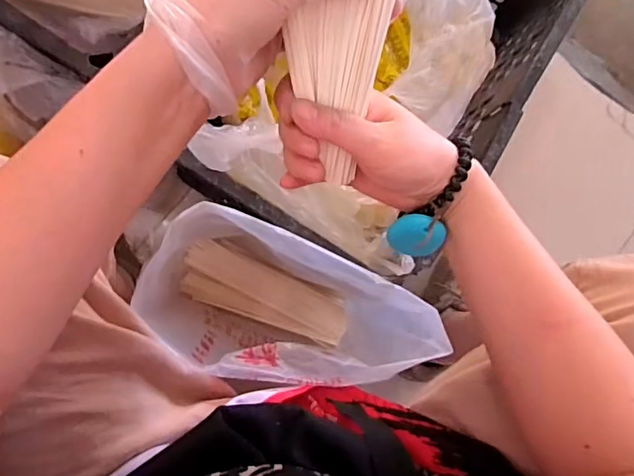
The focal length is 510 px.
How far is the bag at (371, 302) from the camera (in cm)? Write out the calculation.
Edge pixels: (169, 225), (447, 354)
True size ≈ 36.0 cm
Size in pixels = √((447 − 169)² + (354 − 225)²) = 306 px
Distance = focal length × true size ÷ size in pixels = 510 × 36.0 ÷ 306 = 60.0 cm
